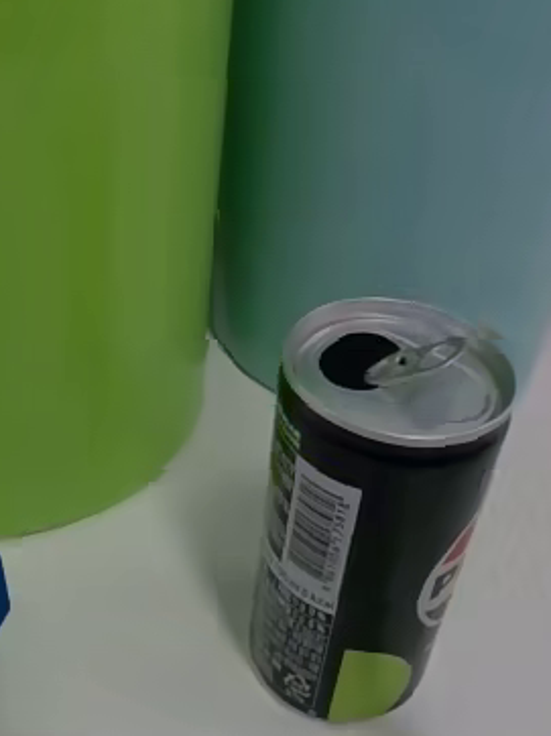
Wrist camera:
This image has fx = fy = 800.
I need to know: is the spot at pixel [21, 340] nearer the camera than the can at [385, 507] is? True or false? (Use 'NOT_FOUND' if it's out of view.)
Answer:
False.
